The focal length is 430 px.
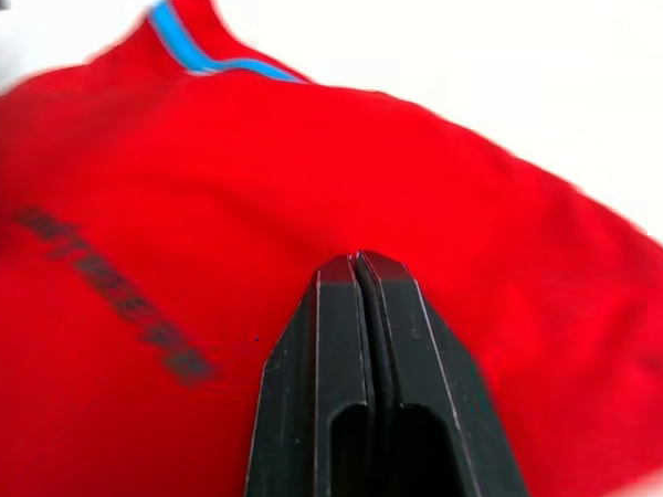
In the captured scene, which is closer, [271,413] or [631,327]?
[271,413]

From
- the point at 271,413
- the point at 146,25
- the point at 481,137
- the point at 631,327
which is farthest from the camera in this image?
the point at 146,25

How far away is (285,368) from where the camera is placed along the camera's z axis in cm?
6.3

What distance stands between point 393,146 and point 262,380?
0.087 metres

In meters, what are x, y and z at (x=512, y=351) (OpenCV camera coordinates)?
(0.037, 0.021, 0.088)

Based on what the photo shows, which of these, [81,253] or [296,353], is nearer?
[296,353]

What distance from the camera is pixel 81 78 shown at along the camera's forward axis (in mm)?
170

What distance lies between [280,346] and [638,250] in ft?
0.287

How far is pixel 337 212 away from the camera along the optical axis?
0.366 ft

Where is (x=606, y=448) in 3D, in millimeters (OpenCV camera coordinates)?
(51, 37, 79)

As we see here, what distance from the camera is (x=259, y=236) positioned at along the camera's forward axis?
4.25 inches

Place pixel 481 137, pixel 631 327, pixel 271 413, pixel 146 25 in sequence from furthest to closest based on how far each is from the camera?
pixel 146 25 > pixel 481 137 > pixel 631 327 > pixel 271 413

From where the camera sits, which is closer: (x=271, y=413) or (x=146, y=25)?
(x=271, y=413)

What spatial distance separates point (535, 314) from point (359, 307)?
4.8 centimetres

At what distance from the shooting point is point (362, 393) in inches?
2.22

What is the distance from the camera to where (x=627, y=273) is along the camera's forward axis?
9.9 centimetres

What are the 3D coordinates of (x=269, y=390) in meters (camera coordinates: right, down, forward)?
(-0.009, 0.020, 0.061)

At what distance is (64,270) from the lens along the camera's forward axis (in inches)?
4.26

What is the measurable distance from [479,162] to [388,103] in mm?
36

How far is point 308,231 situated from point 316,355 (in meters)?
0.051

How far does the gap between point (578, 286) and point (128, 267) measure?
0.106 metres

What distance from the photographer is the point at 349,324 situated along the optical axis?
6.5 cm

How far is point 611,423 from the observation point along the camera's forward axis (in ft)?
0.264
